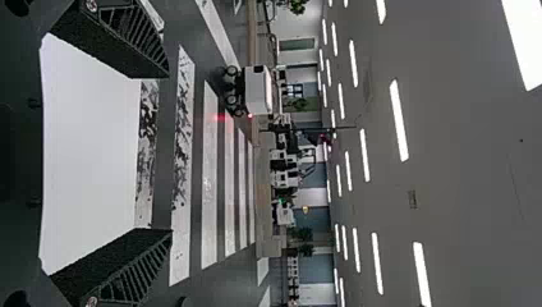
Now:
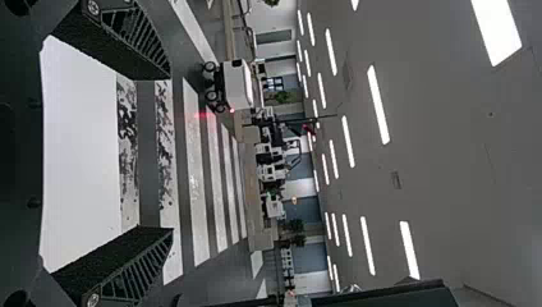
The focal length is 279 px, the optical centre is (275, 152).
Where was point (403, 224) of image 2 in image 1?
[416, 245]
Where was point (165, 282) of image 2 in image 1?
[171, 283]
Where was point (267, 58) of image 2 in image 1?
[289, 65]
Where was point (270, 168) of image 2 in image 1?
[283, 175]
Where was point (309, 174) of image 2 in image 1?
[322, 184]
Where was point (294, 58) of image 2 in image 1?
[316, 66]
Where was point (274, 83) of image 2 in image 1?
[293, 90]
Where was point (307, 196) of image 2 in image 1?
[318, 206]
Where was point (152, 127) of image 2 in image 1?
[171, 127]
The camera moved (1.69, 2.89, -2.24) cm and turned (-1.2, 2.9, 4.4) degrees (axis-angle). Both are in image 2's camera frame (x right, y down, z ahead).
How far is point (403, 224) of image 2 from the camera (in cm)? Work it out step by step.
Match in image 1: (416, 245)
Lens distortion: small
Corrected for the turn = (416, 245) rotated by (1.2, -2.9, -4.4) degrees = (404, 226)
Shift in y = 226 − 224 = 2 px, too small to triangulate
Depth ≈ 395.6 cm
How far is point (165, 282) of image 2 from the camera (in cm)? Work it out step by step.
Match in image 1: (171, 283)
Lens distortion: small
Corrected for the turn = (171, 283) rotated by (1.2, -2.9, -4.4) degrees = (166, 287)
Shift in y = 287 − 282 = 5 px, too small to triangulate
Depth ≈ 232.1 cm
